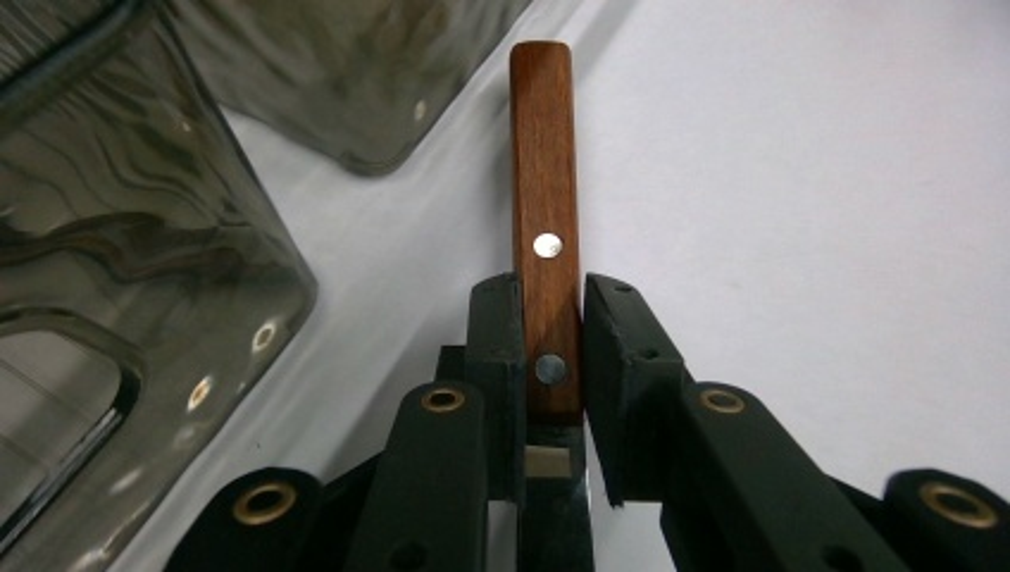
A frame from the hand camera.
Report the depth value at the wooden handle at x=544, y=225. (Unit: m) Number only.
0.104

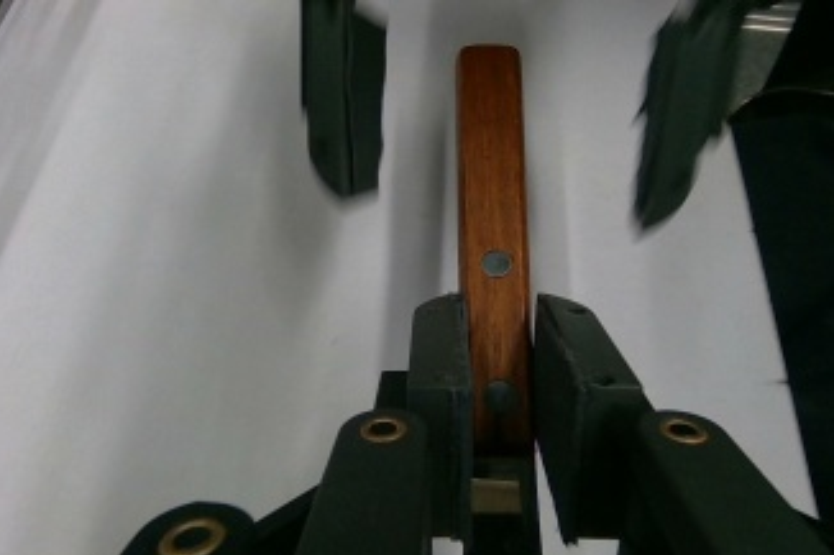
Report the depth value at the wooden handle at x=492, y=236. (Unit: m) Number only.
0.101

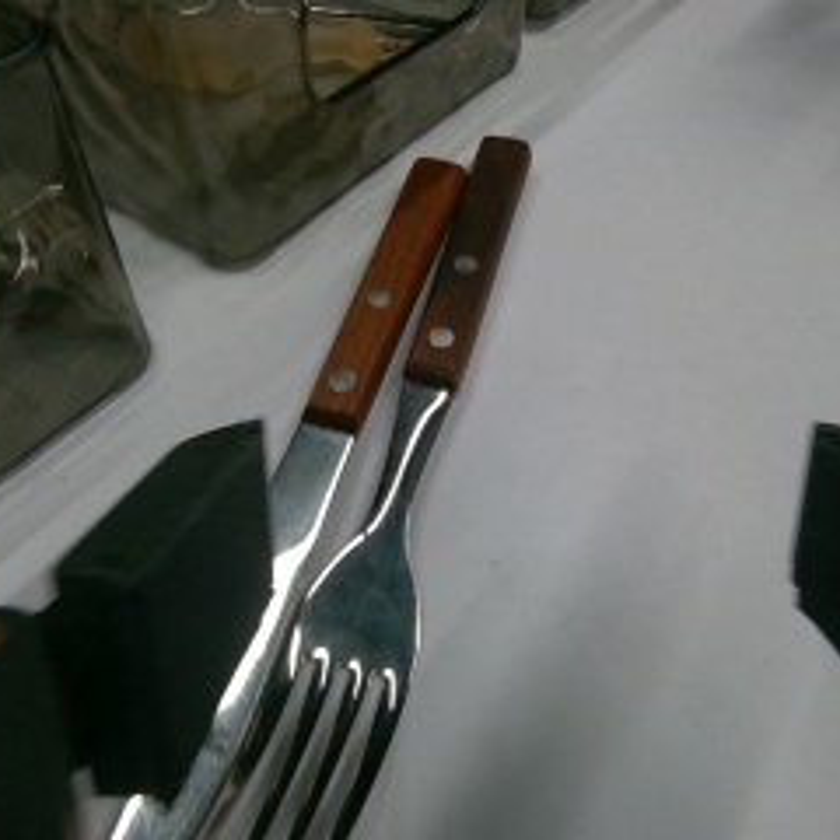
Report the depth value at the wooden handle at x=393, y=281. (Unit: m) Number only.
0.189

